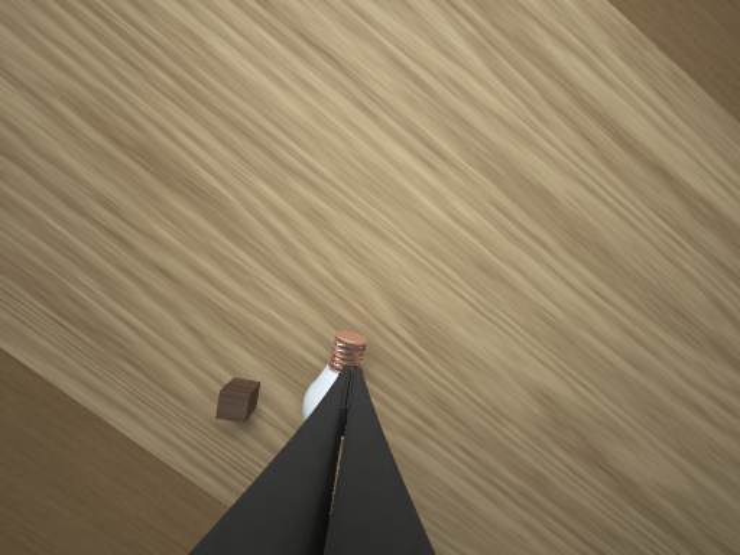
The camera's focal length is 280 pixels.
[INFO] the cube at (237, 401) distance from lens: 21.4 cm.
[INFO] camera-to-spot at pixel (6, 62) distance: 21.4 cm.
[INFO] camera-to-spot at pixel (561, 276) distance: 23.5 cm.
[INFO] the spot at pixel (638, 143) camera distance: 22.8 cm.
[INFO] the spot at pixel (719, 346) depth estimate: 24.2 cm.
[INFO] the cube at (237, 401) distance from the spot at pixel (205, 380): 4.4 cm.
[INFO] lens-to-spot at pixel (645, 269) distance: 23.6 cm.
